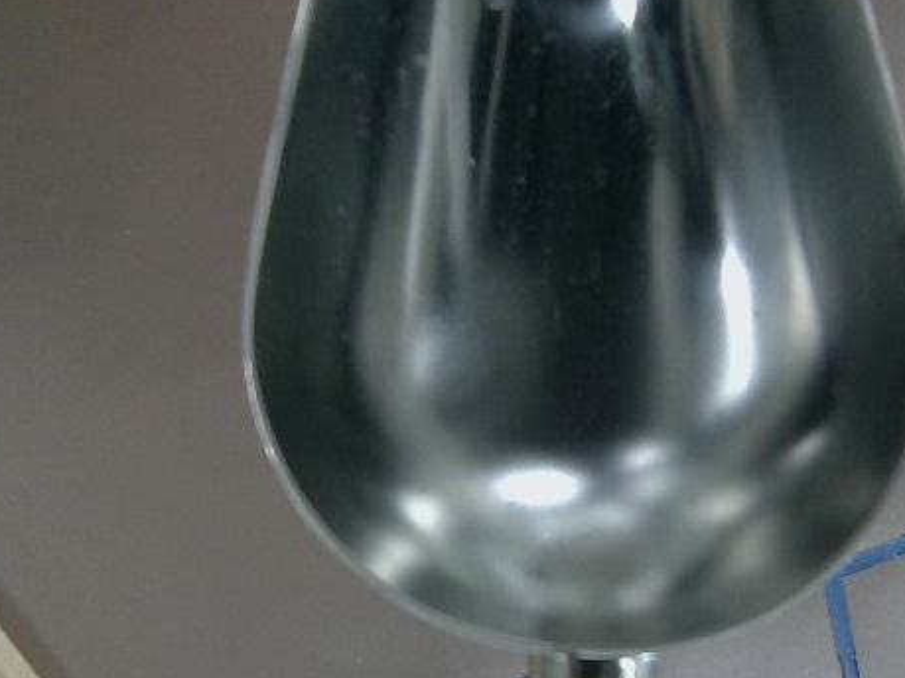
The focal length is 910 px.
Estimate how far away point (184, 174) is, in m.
0.324
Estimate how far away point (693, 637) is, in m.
0.115
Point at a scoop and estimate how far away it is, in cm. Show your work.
Location: (590, 324)
Endpoints: (275, 461), (896, 461)
Apparent size = 896 − 275 = 621 px
Physical size ≈ 8.8 cm
Distance = focal length × physical size / apparent size = 910 × 8.8 / 621 = 12.9 cm
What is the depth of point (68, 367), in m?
0.340
